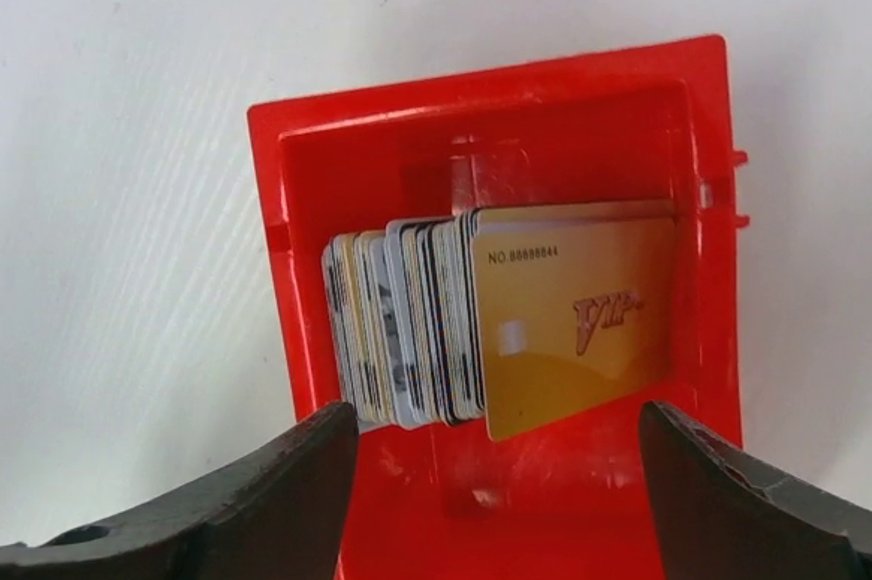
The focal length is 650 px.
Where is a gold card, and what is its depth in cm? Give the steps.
Pixel: (573, 280)
Opposite edges: (572, 225), (585, 408)
Span in the image = √((585 - 572)² + (408 - 225)²) = 183 px
Physical span ≈ 5.4 cm
Distance from the camera = focal length × physical span / span in the image = 650 × 5.4 / 183 = 19.2 cm
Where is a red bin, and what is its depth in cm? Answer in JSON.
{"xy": [498, 529], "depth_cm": 25.2}
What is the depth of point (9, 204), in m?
0.281
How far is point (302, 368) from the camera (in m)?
0.187
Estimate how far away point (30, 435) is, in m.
0.304
